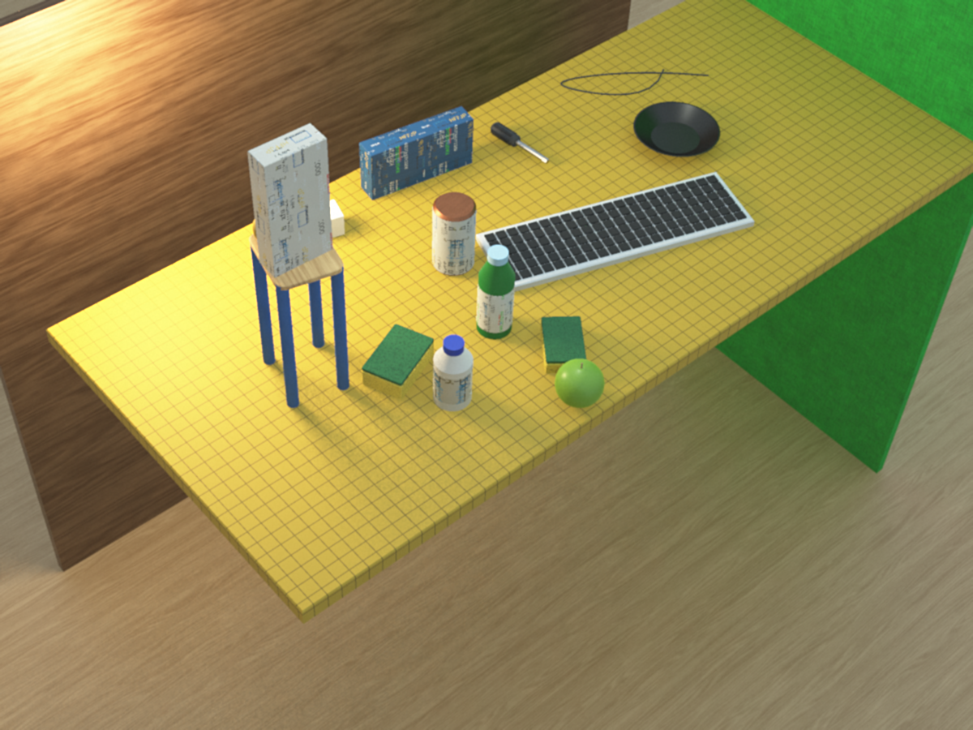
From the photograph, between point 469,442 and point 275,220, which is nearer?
point 275,220

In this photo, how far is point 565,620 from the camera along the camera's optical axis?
9.745 ft

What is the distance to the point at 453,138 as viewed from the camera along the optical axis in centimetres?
245.7

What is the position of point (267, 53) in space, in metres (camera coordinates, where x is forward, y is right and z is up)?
(2.538, -0.369, 0.525)

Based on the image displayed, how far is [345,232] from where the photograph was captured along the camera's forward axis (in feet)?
7.870

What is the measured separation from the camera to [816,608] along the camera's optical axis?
118.48 inches

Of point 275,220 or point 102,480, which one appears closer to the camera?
point 275,220

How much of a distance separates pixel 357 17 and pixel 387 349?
0.743 meters

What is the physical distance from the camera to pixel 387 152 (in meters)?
2.395

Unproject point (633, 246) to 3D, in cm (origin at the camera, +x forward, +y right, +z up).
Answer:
(237.4, 23.2, 18.6)

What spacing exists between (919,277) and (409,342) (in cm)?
116.0

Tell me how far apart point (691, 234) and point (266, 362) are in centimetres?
71.0

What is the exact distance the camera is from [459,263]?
231.7cm

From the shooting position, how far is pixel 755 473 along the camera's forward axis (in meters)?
3.236

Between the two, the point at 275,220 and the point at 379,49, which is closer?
the point at 275,220

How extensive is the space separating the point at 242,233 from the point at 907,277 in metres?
1.297

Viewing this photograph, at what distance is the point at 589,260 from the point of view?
235.4 centimetres
